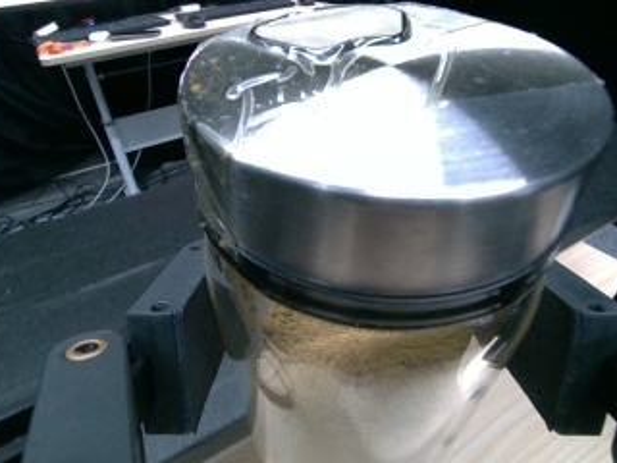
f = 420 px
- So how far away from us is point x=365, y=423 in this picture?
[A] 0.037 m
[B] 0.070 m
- B
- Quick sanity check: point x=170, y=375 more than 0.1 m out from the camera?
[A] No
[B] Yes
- A
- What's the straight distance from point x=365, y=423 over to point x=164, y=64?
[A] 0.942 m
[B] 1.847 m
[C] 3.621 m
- B
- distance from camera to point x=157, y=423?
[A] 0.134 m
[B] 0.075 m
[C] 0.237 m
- B
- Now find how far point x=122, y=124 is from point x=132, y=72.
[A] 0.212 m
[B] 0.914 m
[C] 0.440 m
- A
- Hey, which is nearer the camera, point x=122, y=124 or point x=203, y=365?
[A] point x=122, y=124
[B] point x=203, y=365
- B
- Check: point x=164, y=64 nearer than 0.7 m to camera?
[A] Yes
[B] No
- B
